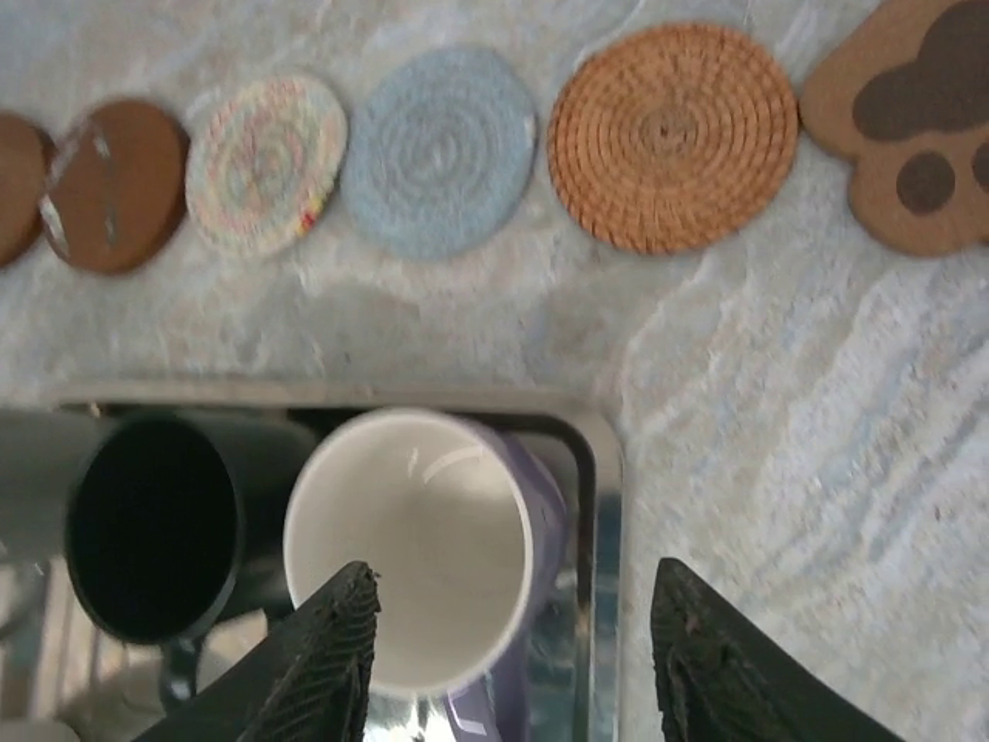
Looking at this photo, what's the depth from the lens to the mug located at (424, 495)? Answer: 28.1 cm
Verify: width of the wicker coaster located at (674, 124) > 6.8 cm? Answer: Yes
